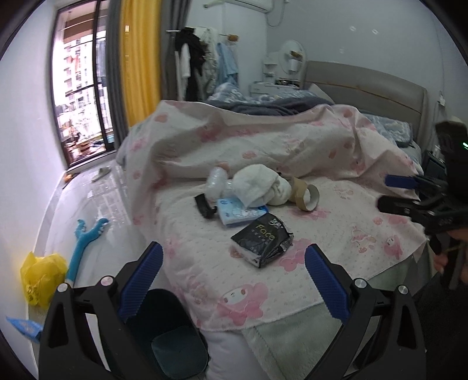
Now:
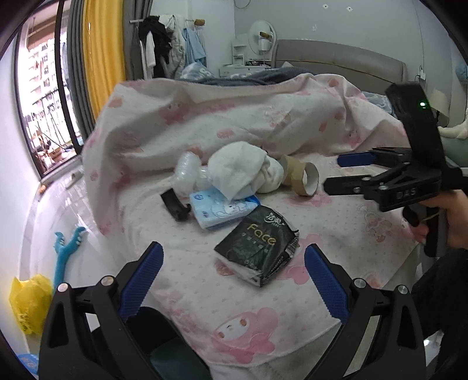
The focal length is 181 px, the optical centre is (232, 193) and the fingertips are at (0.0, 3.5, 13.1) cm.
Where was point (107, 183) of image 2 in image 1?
[147, 183]
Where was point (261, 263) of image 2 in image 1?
[261, 251]
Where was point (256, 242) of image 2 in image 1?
[260, 236]
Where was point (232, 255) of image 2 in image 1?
[242, 243]
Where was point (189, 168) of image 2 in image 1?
[218, 180]
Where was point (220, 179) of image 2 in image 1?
[240, 190]
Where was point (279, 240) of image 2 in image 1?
[277, 237]
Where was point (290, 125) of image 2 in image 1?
[303, 152]
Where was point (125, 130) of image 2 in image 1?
[168, 142]
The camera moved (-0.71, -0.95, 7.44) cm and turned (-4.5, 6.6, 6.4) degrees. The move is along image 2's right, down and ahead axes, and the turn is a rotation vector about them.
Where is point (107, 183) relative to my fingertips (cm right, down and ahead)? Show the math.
In image 1: (147, 183)
Lens distortion: too large to triangulate
Estimated depth: about 26.8 cm
Right of the camera: about -22.5 cm
Down from the camera: about -1.8 cm
From the fingertips = (right, down, depth) - fingertips = (-22.5, -1.8, 26.8) - (0.0, 3.5, 13.1) = (-22.5, -5.3, 13.7) cm
Would closing now pinch that exact spot? no
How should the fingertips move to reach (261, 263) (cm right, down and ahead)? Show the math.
In image 1: (261, 251)
Lens distortion: too large to triangulate
Estimated depth: about 14.5 cm
Right of the camera: about 2.4 cm
Down from the camera: about 6.0 cm
From the fingertips = (right, down, depth) - fingertips = (2.4, 6.0, 14.5) - (0.0, 3.5, 13.1) = (2.4, 2.5, 1.4) cm
Would closing now pinch that exact spot? no
